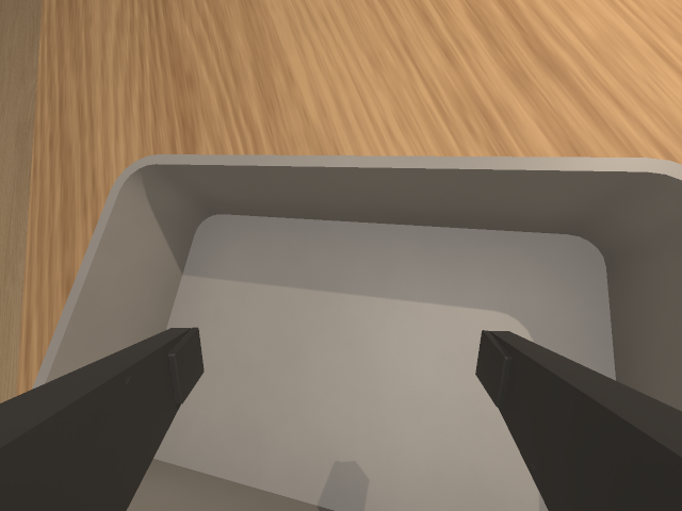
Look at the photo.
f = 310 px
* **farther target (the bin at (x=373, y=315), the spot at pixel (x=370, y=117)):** The spot at pixel (x=370, y=117)
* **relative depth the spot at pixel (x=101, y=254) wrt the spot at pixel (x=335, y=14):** -11.3 cm
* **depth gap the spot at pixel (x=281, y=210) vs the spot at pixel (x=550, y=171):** 8.2 cm
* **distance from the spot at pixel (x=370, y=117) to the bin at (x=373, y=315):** 15.0 cm
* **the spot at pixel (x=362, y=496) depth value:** 16.3 cm
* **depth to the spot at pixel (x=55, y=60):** 35.1 cm
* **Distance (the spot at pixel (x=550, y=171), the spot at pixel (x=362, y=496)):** 18.0 cm
